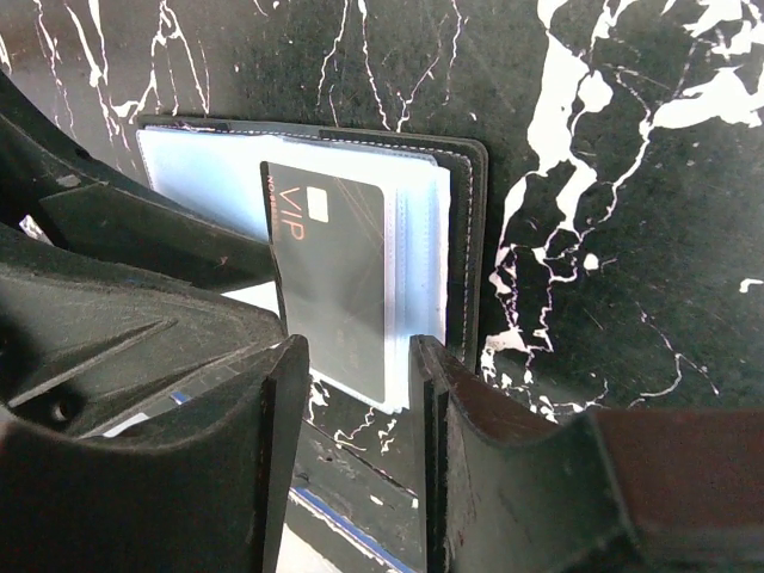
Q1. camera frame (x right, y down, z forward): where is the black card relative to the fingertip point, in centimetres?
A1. (-1.1, -4.1, 0.8)

